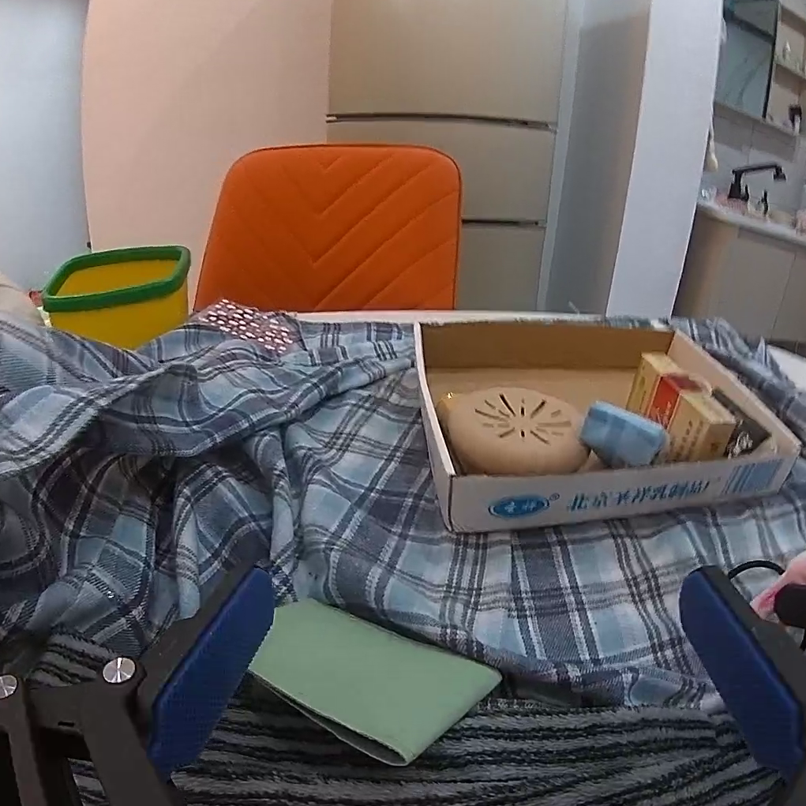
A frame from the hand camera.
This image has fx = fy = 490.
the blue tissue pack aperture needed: 4 centimeters
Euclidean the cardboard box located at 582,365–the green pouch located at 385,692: 34 centimeters
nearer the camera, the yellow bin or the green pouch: The green pouch
